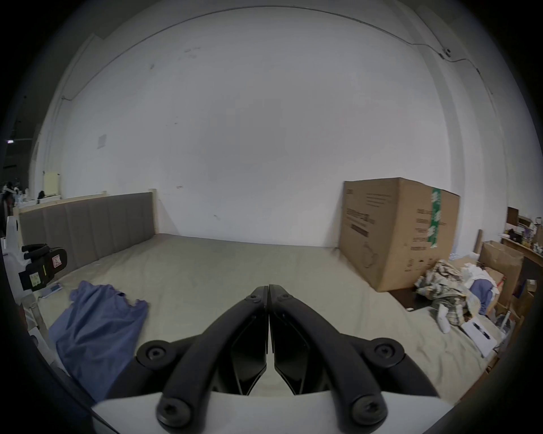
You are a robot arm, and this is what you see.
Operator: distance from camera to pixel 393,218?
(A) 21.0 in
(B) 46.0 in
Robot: A
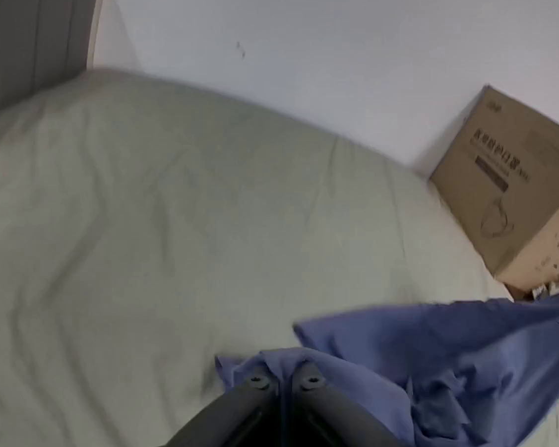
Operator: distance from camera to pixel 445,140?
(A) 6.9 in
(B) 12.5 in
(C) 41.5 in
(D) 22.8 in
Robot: C
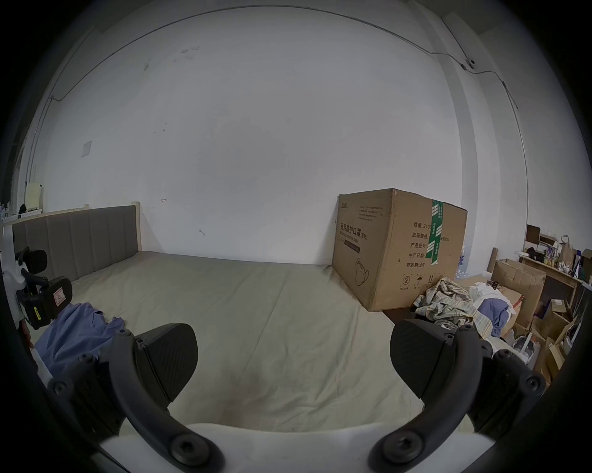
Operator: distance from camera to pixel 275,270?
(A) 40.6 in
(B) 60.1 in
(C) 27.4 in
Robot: A
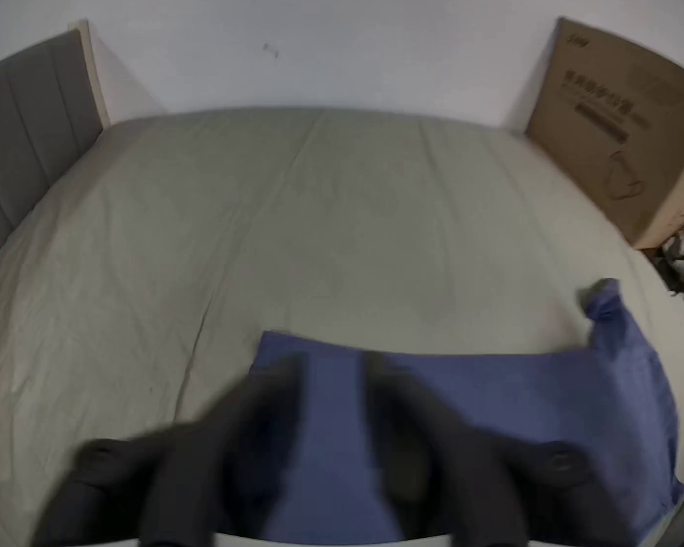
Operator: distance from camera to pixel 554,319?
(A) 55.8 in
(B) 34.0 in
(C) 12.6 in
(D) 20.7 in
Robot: C
